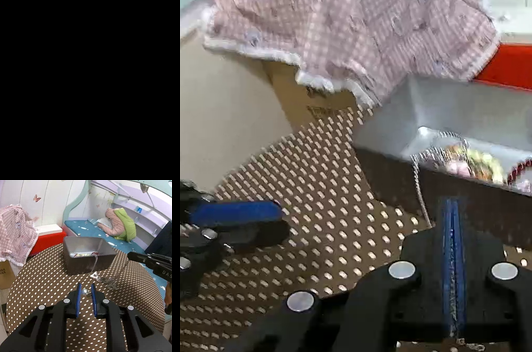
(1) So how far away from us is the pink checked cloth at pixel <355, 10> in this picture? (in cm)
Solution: 71.7 centimetres
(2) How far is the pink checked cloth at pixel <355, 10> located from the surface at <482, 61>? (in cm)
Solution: 57.7 centimetres
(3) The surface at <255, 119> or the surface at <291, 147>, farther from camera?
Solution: The surface at <255, 119>
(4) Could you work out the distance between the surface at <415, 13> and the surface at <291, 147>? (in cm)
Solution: 83.0 centimetres
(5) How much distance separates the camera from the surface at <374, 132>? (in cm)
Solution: 25.4 centimetres
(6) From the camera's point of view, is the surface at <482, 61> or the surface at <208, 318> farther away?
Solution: The surface at <482, 61>
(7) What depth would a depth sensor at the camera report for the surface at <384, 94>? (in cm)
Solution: 84.3 centimetres
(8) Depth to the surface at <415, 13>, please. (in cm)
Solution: 97.1 centimetres
